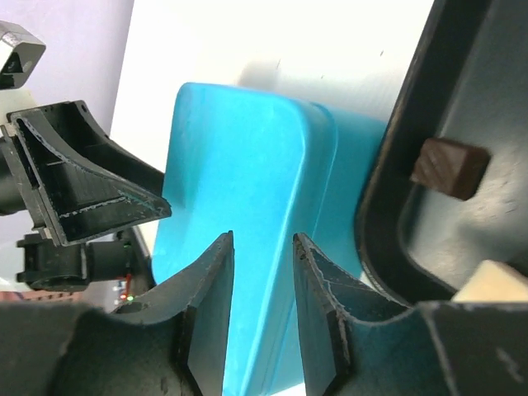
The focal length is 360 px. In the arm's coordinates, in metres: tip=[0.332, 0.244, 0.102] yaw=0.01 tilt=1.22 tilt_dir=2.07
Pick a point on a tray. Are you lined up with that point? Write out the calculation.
Tray: pixel (509, 91)
Where the gripper would land if lowered vertically: (378, 237)
Error right in the picture ≈ 0.066 m
Error up in the picture ≈ 0.066 m
Picture right, in the arm's axes = (cos(yaw), sin(yaw)) = (cos(0.01), sin(0.01)) = (1.000, 0.010)
Picture up, in the arm's axes = (-sin(yaw), cos(yaw)) = (-0.010, 1.000)
Move = error right · picture right + error up · picture up = 0.066 · (1.000, 0.010) + 0.066 · (-0.010, 1.000) = (0.065, 0.067) m
Goal = tip + move = (0.332, 0.244) + (0.065, 0.067) = (0.397, 0.311) m
Length of the move = √(0.065² + 0.067²) = 0.093 m
Lined up (within 0.02 m)? 0.093 ≥ 0.02, so no
